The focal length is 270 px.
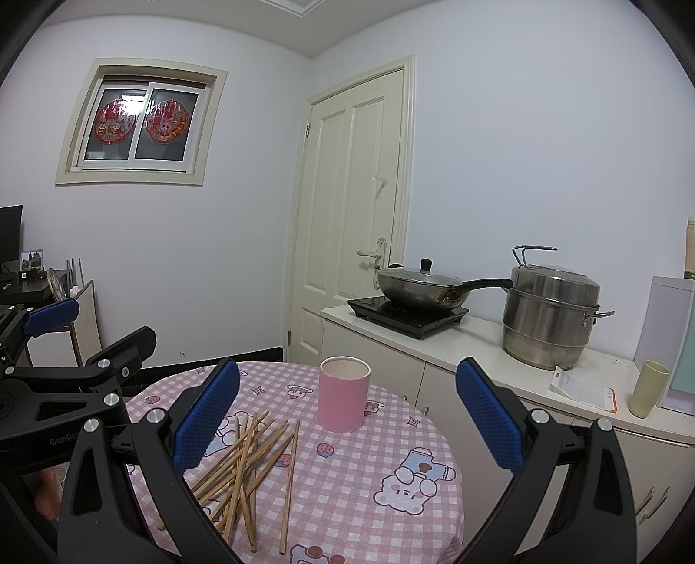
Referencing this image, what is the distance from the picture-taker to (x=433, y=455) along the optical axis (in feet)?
1.096

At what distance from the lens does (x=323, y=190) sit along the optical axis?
1.582m

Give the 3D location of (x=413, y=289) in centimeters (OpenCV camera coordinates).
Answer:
(19.0, 1.6, 74.2)

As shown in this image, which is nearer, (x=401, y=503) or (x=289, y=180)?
(x=401, y=503)

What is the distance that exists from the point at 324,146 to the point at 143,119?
1.240 metres

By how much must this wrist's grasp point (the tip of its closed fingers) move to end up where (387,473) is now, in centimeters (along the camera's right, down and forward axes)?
(5.6, 22.5, 17.3)

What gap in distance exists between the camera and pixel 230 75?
1.290 m

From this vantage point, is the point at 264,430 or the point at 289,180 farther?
the point at 289,180

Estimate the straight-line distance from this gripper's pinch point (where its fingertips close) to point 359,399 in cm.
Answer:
30.0

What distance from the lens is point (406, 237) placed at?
1169 millimetres

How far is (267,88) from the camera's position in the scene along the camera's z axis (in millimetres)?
1495

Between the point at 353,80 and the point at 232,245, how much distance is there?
131.7 cm

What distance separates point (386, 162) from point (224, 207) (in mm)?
1019

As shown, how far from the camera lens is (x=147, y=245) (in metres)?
1.247

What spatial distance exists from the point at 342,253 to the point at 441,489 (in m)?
1.298

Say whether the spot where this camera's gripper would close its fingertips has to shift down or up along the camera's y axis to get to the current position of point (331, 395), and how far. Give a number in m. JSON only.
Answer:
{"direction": "down", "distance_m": 0.133}

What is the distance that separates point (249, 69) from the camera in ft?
4.443

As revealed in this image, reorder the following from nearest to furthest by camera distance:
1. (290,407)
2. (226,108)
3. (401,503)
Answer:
(401,503)
(290,407)
(226,108)

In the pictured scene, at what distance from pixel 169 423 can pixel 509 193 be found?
106.1cm

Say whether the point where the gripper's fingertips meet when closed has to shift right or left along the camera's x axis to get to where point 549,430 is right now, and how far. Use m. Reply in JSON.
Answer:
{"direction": "right", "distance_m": 0.062}

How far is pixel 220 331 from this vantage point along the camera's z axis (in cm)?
165.8

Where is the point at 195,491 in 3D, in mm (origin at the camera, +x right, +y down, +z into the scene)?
(-181, 251, 212)

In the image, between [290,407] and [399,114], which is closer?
[290,407]

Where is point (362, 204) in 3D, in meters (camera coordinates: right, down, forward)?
(0.085, -0.411, 1.354)

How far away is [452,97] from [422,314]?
0.962 m

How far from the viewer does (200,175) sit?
1.379 metres

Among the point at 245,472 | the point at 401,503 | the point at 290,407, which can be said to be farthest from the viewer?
the point at 290,407
